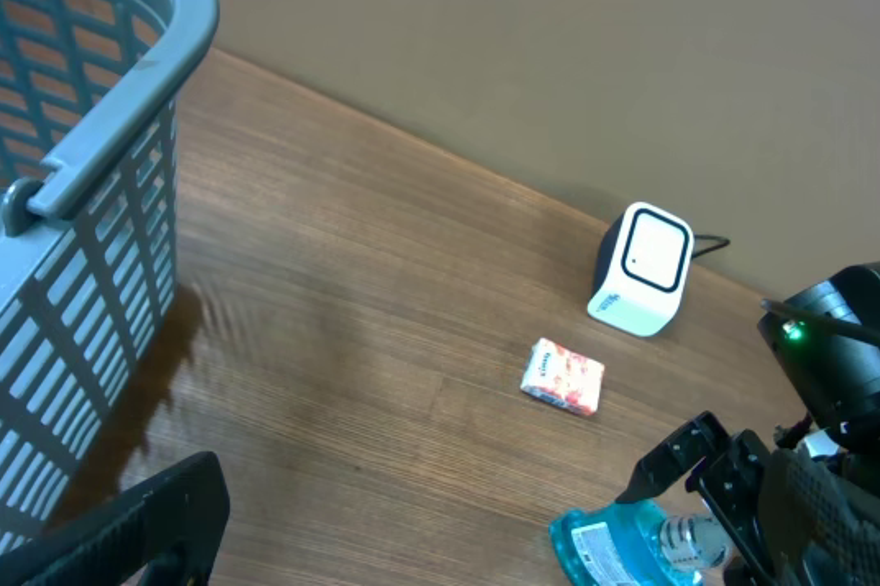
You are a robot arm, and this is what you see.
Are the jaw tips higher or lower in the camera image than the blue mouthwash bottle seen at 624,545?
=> Higher.
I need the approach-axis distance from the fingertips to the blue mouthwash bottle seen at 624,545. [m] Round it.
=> 0.18 metres.
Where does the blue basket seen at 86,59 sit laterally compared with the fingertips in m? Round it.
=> Left 0.24 metres.
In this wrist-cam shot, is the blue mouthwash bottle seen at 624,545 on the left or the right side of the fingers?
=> Right.
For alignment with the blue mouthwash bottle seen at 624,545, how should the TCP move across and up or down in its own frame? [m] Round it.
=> Right 0.09 metres and down 0.24 metres.
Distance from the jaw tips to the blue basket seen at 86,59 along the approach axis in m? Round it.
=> 0.27 metres.
